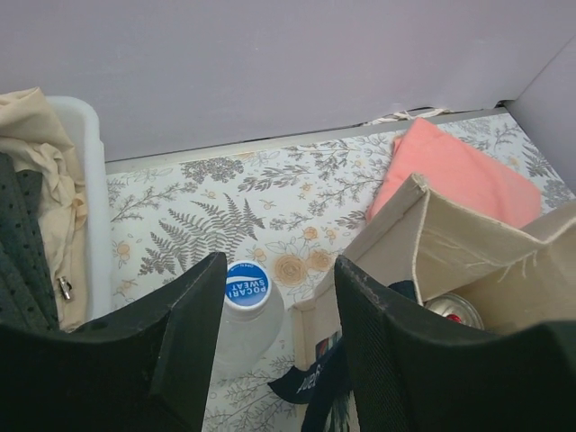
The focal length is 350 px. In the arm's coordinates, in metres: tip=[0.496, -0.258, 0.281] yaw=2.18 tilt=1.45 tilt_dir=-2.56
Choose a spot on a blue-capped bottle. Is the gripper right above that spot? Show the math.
Blue-capped bottle: at (253, 310)
Where the gripper would land: (261, 299)
Offset right in the image ≈ -0.003 m
Offset up in the image ≈ -0.005 m
Image right, in the arm's axes = (cos(yaw), sin(yaw)) = (cos(2.18), sin(2.18)) = (-0.572, 0.820)
Image up, in the arm's axes = (-sin(yaw), cos(yaw)) = (-0.820, -0.572)
Move = offset right × image right + offset up × image up = -0.003 × (-0.572, 0.820) + (-0.005) × (-0.820, -0.572) = (0.006, 0.000) m
Target = tip + move = (0.496, -0.258) + (0.006, 0.000) = (0.502, -0.258) m
Length of the move = √(0.006² + 0.000²) = 0.006 m
Lined up (within 0.02 m)? 0.006 < 0.02, so yes
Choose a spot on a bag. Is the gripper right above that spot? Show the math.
Bag: at (515, 274)
Where the gripper would land: (261, 299)
Offset right in the image ≈ 0.190 m
Offset up in the image ≈ 0.040 m
Image right, in the arm's axes = (cos(yaw), sin(yaw)) = (cos(2.18), sin(2.18)) = (-0.572, 0.820)
Image up, in the arm's axes = (-sin(yaw), cos(yaw)) = (-0.820, -0.572)
Move = offset right × image right + offset up × image up = 0.190 × (-0.572, 0.820) + 0.040 × (-0.820, -0.572) = (-0.141, 0.133) m
Target = tip + move = (0.496, -0.258) + (-0.141, 0.133) = (0.355, -0.125) m
Length of the move = √((-0.141)² + 0.133²) = 0.194 m
Lined up (within 0.02 m)? 0.194 ≥ 0.02, so no
